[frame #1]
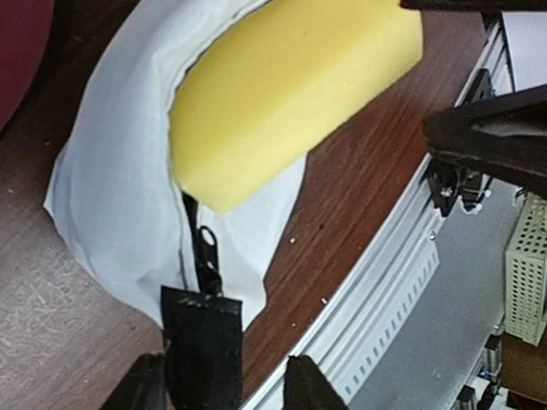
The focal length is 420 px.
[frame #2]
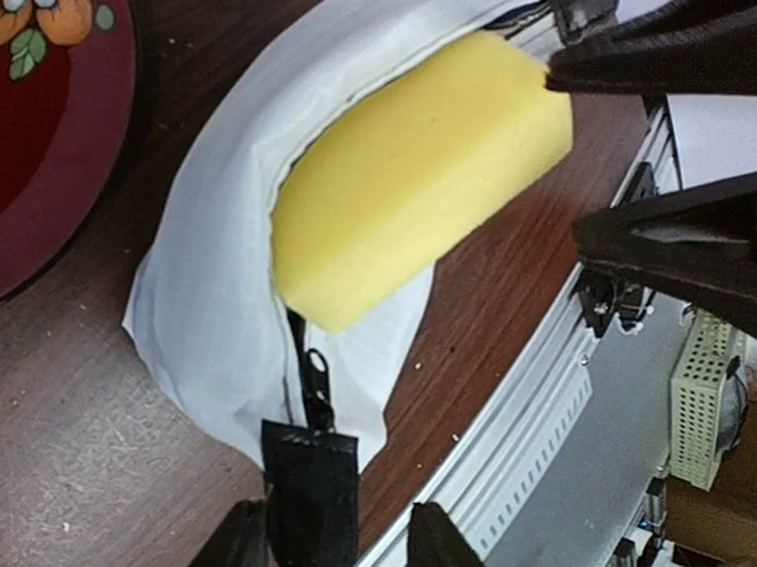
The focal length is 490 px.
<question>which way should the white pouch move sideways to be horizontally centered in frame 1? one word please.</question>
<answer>right</answer>
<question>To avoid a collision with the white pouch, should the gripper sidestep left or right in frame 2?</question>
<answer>right</answer>
